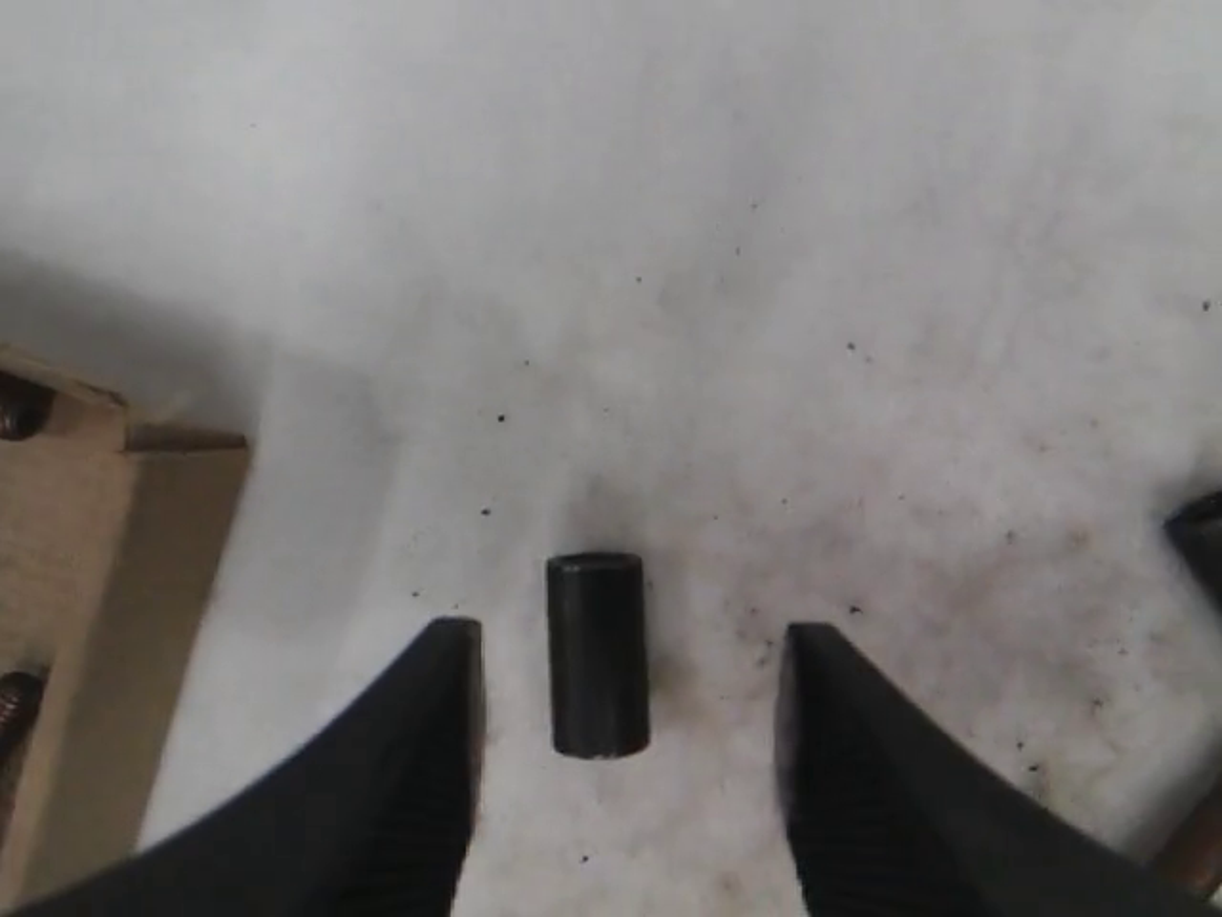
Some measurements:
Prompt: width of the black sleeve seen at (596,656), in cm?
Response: Around 1.8cm across.

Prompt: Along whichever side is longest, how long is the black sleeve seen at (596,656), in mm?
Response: Looks like 35mm.

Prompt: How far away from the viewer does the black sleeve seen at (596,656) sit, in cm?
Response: About 16.6cm from the camera.

